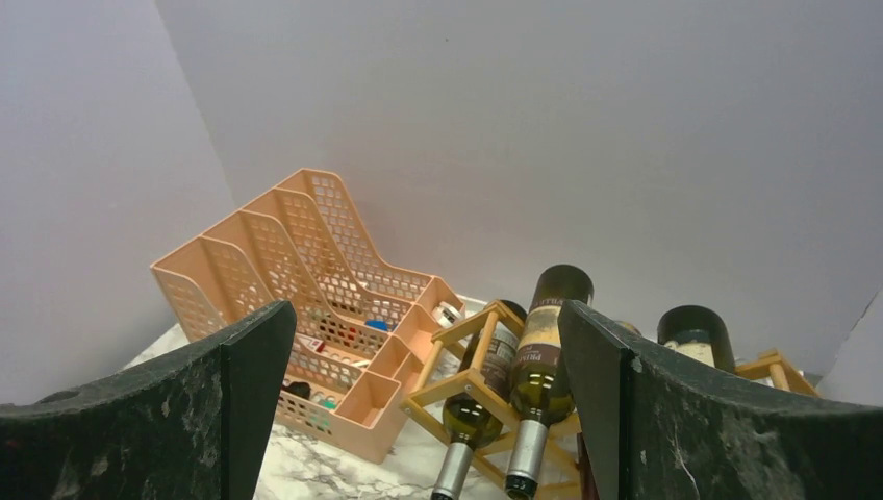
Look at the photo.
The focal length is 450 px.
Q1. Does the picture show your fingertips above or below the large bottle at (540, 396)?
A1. above

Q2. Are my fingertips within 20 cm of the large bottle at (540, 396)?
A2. nope

